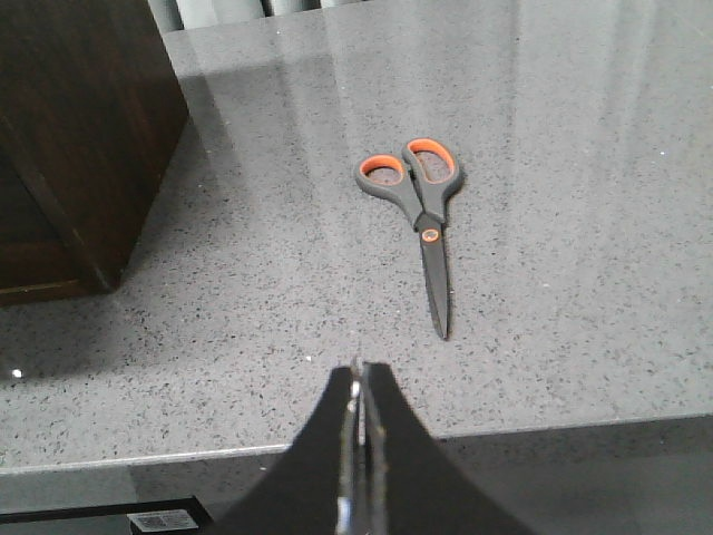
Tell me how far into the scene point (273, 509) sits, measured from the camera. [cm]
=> 6.6 cm
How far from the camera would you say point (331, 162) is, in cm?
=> 45.6 cm
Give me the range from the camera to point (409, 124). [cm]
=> 48.5 cm
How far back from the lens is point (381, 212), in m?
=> 0.397 m
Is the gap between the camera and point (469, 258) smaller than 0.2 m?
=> nope
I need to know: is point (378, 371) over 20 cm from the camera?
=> nope
